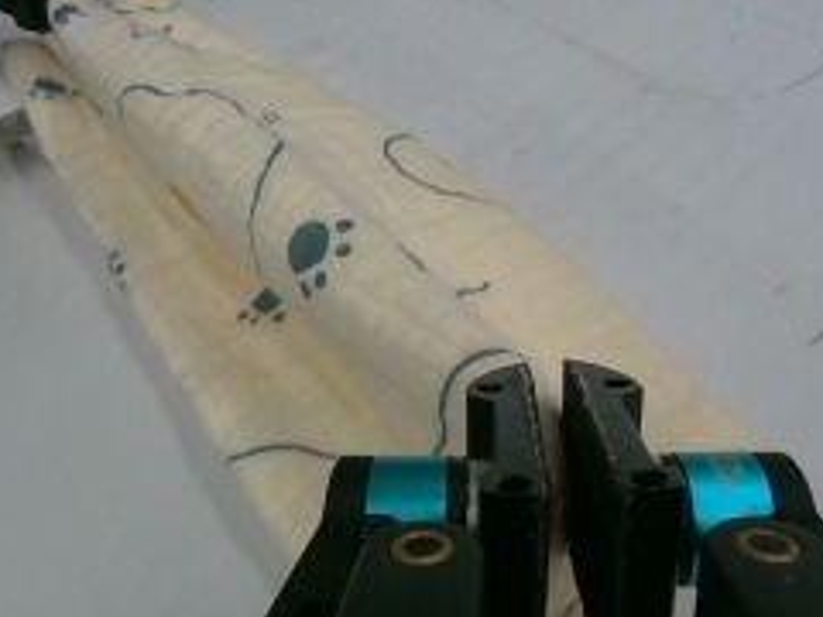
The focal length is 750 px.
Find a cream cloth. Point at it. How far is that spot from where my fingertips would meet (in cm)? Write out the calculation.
Where the fingertips would meet: pixel (527, 458), depth ≈ 11.2 cm
Cream cloth: pixel (334, 279), depth ≈ 16.3 cm
Forward = object depth - fingertip depth = 16.3 - 11.2 = 5.1 cm
Right of the fingertips ≈ -3.8 cm
Down from the fingertips ≈ -3.5 cm
Distance = √(forward² + right² + down²) = √(5.1² + (-3.8)² + (-3.5)²) = 7.3 cm
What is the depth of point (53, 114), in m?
0.26
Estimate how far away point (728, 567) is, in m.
0.07
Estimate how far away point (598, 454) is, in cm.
8.8
